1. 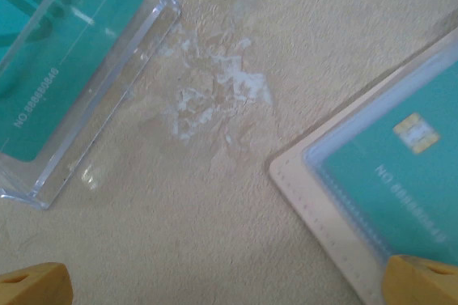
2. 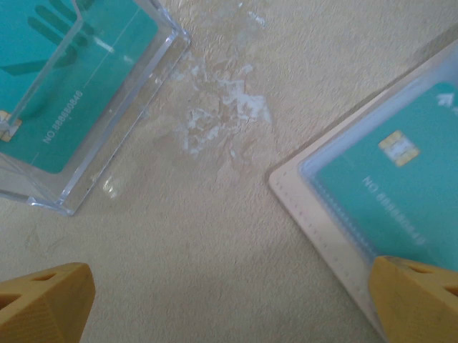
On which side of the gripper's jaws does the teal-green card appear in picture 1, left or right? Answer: right
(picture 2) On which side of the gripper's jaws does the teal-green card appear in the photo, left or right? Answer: right
